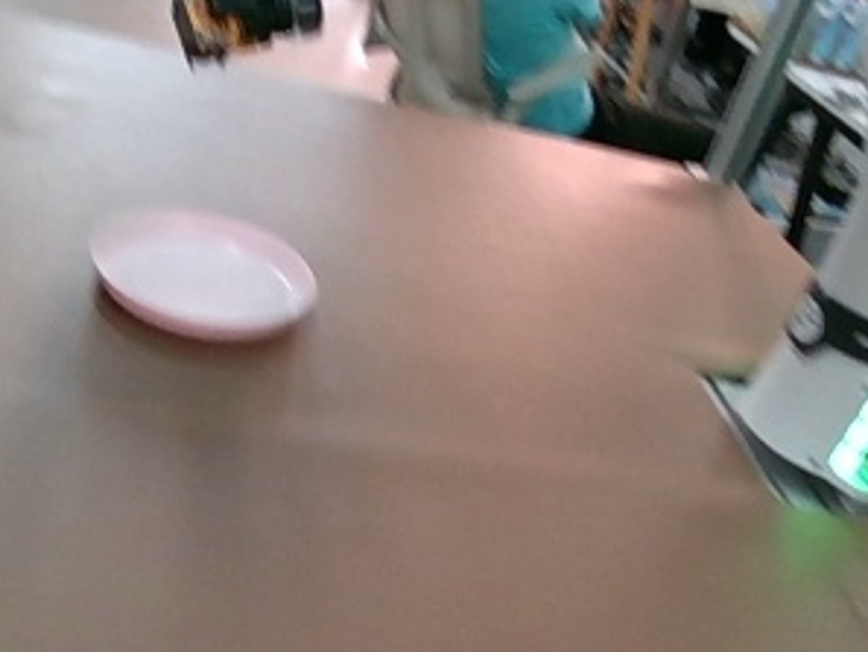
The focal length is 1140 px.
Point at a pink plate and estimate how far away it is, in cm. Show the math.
Pixel: (203, 273)
Opposite edges: (91, 257), (316, 294)
Apparent size = sqrt((316 - 91)^2 + (294 - 257)^2) = 228 px
Physical size ≈ 19.2 cm
Distance from the camera = focal length * physical size / apparent size = 1140 * 19.2 / 228 = 96.0 cm
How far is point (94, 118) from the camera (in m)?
1.241
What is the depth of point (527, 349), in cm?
104.8
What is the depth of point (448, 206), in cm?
130.0
